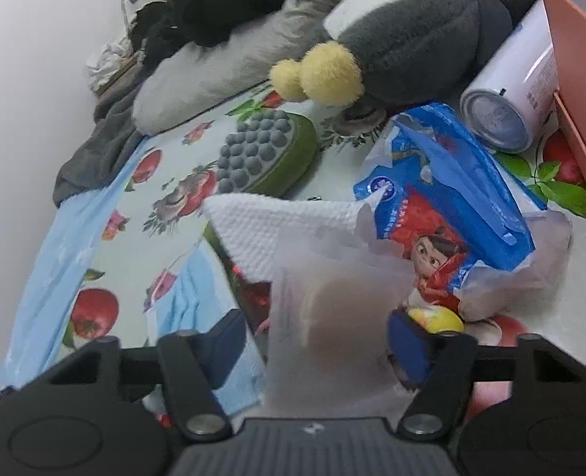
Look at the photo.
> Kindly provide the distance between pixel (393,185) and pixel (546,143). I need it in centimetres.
12.3 centimetres.
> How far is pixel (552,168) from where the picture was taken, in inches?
8.1 inches.
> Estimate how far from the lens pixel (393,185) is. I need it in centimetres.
25.3 centimetres.
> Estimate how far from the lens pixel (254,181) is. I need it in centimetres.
32.0 centimetres.
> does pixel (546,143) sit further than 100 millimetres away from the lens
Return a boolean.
True
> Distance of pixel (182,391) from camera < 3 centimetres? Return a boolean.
False
